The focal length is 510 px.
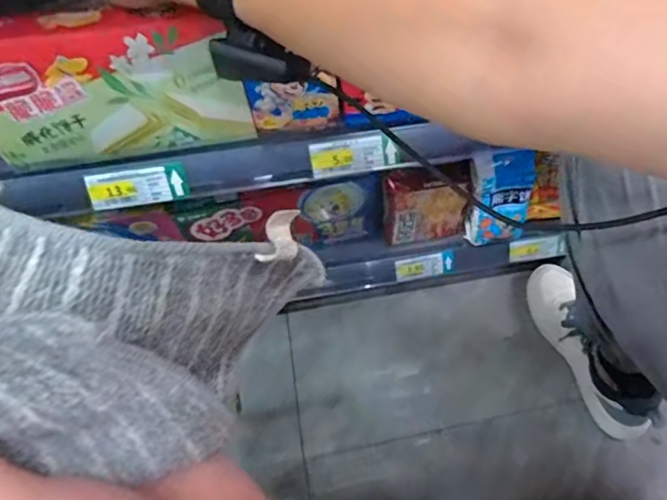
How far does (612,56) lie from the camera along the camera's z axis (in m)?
0.19

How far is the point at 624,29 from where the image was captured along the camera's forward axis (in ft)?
0.61

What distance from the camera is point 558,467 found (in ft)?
2.32

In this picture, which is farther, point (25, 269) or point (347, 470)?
point (347, 470)

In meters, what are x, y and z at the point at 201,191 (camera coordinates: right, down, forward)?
(-0.133, -0.060, 0.552)

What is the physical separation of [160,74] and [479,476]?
0.65 metres

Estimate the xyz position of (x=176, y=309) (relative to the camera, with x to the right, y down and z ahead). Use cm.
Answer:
(-5.0, 1.9, 17.4)

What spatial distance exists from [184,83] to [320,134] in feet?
0.44

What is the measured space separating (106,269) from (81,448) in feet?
0.21

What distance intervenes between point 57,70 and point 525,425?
72.6 centimetres

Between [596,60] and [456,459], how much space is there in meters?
0.67

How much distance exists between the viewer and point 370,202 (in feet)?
2.31

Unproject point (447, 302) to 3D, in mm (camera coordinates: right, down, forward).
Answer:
(196, 90, 846)

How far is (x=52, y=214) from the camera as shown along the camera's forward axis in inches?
21.31

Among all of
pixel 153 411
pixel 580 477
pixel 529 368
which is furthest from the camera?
pixel 529 368

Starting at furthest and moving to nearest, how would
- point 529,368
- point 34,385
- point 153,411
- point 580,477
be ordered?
point 529,368 > point 580,477 > point 153,411 > point 34,385

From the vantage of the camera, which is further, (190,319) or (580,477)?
(580,477)

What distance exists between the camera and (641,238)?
1.229ft

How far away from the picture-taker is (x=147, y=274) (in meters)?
0.16

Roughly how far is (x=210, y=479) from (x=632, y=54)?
225mm

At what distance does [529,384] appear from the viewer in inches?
30.58

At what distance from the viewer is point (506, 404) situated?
76.9 centimetres

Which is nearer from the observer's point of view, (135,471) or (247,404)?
(135,471)
